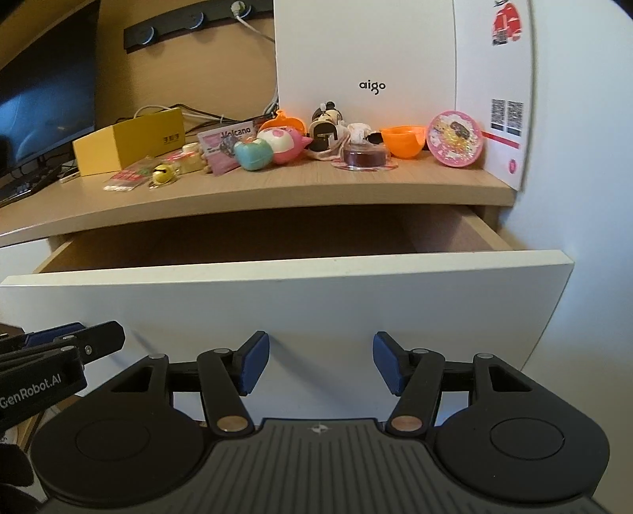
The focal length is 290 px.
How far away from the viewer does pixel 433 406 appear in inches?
2.49

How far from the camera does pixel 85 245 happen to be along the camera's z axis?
0.866 feet

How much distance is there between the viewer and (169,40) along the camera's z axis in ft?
1.90

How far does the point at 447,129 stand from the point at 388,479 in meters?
0.30

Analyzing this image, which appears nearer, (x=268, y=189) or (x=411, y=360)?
(x=411, y=360)

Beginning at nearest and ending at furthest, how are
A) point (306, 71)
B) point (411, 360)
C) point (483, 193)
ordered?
1. point (411, 360)
2. point (483, 193)
3. point (306, 71)

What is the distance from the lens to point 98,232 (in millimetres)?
278

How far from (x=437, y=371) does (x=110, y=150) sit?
1.735ft

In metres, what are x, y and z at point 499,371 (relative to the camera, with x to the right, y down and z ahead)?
(0.058, 0.030, 0.075)

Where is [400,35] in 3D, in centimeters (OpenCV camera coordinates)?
(10.7, -27.0, 25.9)

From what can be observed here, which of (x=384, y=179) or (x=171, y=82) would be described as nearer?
(x=384, y=179)

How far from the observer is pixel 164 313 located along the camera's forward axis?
13.6cm

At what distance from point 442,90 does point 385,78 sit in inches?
2.75

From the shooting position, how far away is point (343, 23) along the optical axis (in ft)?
0.85

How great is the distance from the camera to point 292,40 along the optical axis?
0.27 metres

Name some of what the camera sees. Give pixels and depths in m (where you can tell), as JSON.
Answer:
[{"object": "white case marked aigo", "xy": [368, 59], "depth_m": 0.282}, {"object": "orange cup", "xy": [403, 140], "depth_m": 0.272}, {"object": "drawer", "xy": [316, 301]}, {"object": "pink round tin", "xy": [455, 144], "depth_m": 0.252}]

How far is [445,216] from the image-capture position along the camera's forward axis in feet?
0.83

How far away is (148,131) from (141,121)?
24 millimetres
